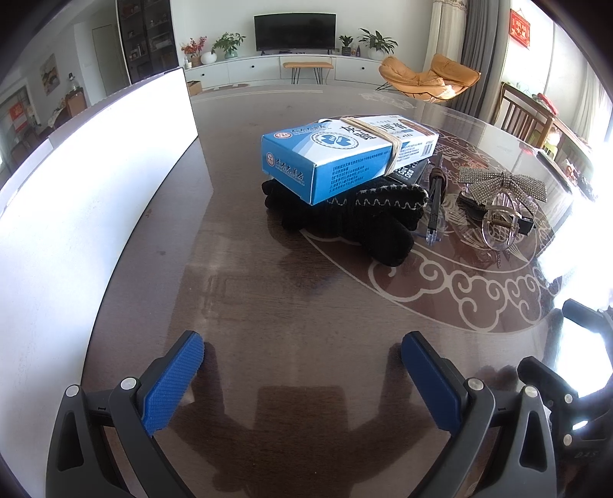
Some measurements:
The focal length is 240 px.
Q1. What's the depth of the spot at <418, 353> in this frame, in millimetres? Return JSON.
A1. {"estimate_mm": 83}

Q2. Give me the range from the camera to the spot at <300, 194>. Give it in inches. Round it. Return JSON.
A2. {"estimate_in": 4}

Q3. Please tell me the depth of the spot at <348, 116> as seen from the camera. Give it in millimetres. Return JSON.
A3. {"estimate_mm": 263}

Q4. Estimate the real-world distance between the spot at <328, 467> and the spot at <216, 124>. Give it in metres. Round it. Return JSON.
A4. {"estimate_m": 0.35}

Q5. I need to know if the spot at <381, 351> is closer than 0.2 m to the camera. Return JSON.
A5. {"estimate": true}

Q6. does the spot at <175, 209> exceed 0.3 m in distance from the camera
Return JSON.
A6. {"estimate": false}

